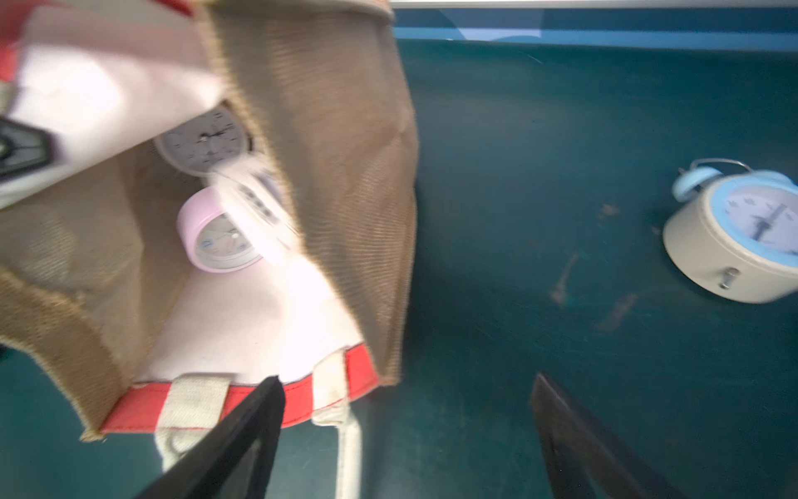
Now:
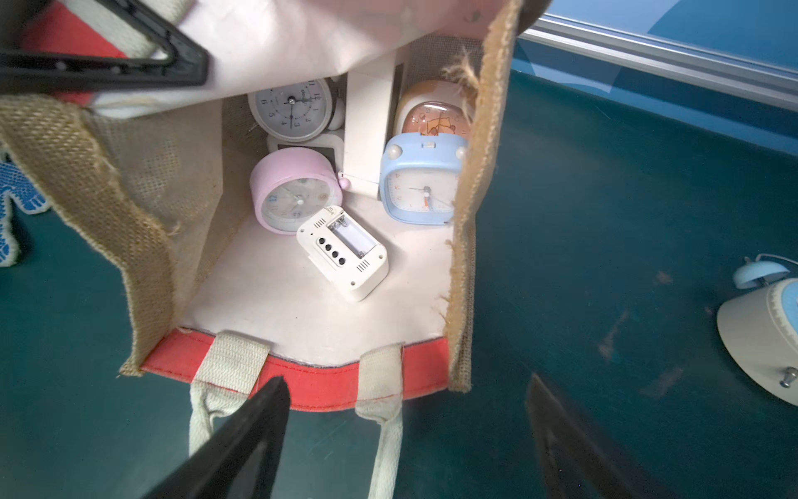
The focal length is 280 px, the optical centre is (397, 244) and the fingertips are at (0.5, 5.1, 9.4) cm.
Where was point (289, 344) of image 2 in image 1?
[251, 370]
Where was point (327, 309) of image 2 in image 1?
[285, 327]
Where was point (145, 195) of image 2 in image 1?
[48, 276]
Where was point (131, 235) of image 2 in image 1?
[37, 318]
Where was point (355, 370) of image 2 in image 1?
[311, 382]
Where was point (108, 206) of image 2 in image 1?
[5, 298]
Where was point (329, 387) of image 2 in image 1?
[291, 402]
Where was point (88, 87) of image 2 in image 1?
out of view
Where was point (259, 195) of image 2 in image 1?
[188, 242]
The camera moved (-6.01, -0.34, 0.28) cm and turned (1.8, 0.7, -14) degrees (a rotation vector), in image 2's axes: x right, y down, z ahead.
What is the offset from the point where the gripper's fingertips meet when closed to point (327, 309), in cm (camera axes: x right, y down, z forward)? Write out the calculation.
In image 1: (285, 327)
Lens distortion: small
Corrected for the turn = (285, 327) rotated by (-1.8, -0.7, 14) degrees = (262, 307)
Shift in x = 262 − 327 = -65 px
Pixels from centre = 262 − 397 = -135 px
Depth = (focal length × move right − pixels from centre × move ahead) / shift = (280 × (-6.01) − (-135) × 0.28) / (-65) = (-1682.8 − (-37.8)) / (-65) = -1645 / (-65) = 25.3 cm
Right of the camera ≈ -6.3 cm
Down from the camera ≈ 5.5 cm
Offset = (right, down, depth) − fingertips = (-6.3, 5.5, 25.3) − (0.5, 5.1, 9.4) = (-6.8, 0.4, 15.9) cm
Between the fingers? no
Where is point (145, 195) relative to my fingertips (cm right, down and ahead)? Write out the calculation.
In image 1: (48, 276)
Lens distortion: small
Corrected for the turn = (48, 276) rotated by (-1.8, -0.7, 14) degrees = (41, 198)
Shift in x = 41 − 145 = -104 px
Pixels from centre = 41 − 397 = -356 px
Depth = (focal length × move right − pixels from centre × move ahead) / shift = (280 × (-6.01) − (-356) × 0.28) / (-104) = (-1682.8 − (-99.68)) / (-104) = -1583.12 / (-104) = 15.2 cm
Right of the camera ≈ -13.7 cm
Down from the camera ≈ -2.5 cm
Offset = (right, down, depth) − fingertips = (-13.7, -2.5, 15.2) − (0.5, 5.1, 9.4) = (-14.2, -7.6, 5.8) cm
Between the fingers? no
